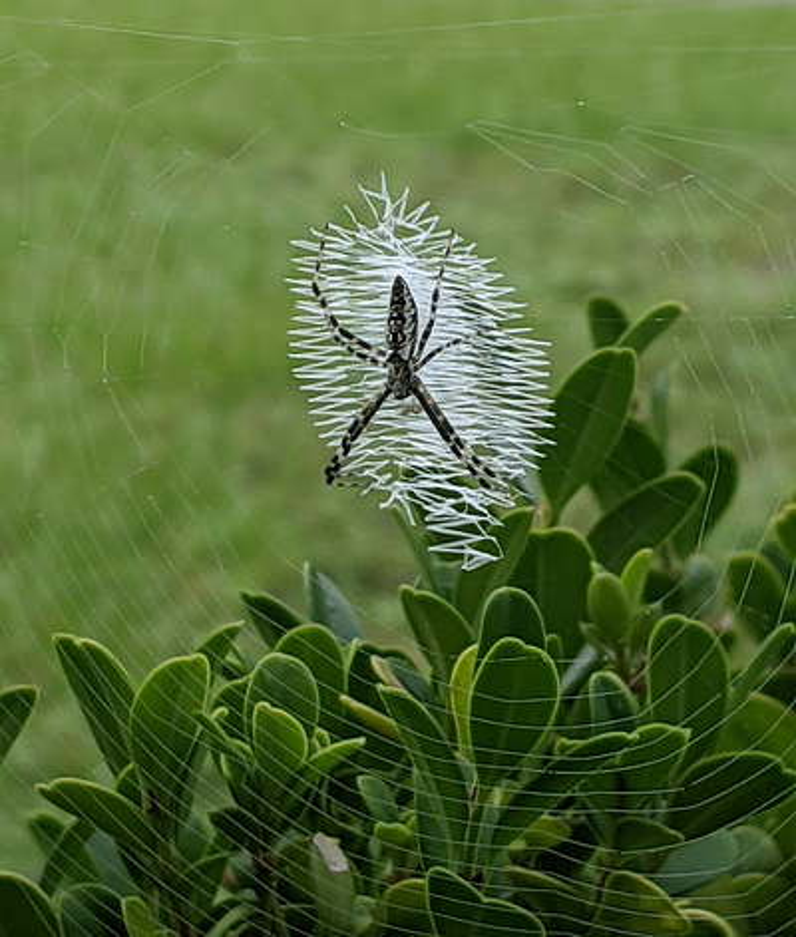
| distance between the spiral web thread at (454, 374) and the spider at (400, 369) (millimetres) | 9 |
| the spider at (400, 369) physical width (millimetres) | 31 |
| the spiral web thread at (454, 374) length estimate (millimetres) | 63 |
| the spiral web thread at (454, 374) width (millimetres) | 38 |
